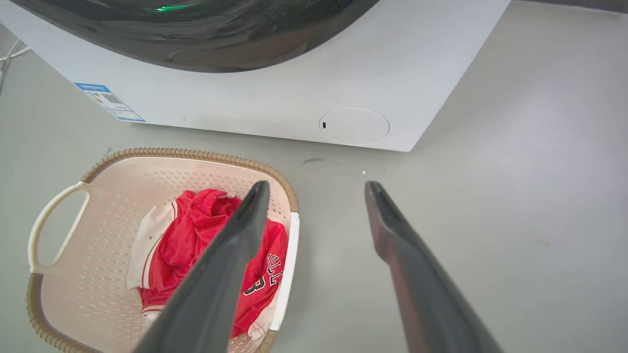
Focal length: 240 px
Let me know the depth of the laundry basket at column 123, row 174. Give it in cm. Around 34.5 cm.
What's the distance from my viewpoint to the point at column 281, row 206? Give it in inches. 13.4 in.
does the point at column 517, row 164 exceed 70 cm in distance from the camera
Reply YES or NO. NO
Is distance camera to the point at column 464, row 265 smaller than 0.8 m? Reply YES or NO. YES
